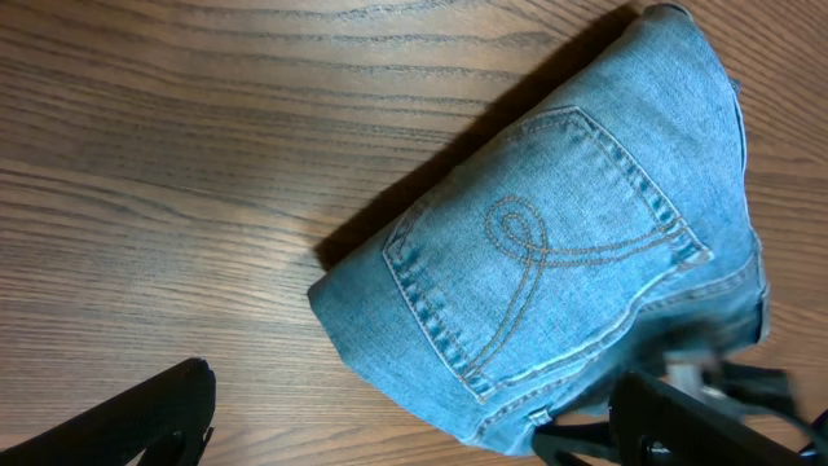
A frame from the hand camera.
Would the hand remain short of the jeans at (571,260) following a 60 mm forward move along its axis? Yes or no?
Yes

Which way is the jeans, left or right of the gripper jaws?
Right

